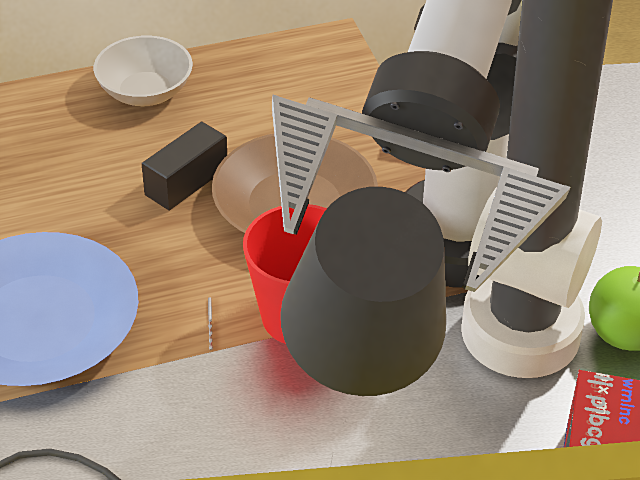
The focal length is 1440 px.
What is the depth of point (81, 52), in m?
1.759
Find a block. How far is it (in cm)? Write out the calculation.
Location: (183, 165)
Opposite edges: (144, 194), (225, 135)
Size in pixels = √((225 − 144)² + (194 − 135)²) = 100 px
Actual size ≈ 8.7 cm
Depth = focal length × actual size ÷ size in pixels = 1440 × 8.7 ÷ 100 = 125.3 cm
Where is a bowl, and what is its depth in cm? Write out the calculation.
Location: (143, 69)
Opposite edges: (94, 70), (190, 70)
Size in pixels = 190 − 94 = 96 px
Actual size ≈ 9.0 cm
Depth = focal length × actual size ÷ size in pixels = 1440 × 9.0 ÷ 96 = 135.0 cm
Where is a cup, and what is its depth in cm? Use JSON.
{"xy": [368, 294], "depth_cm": 66.3}
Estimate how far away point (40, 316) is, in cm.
115.7
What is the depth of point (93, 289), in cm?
117.5
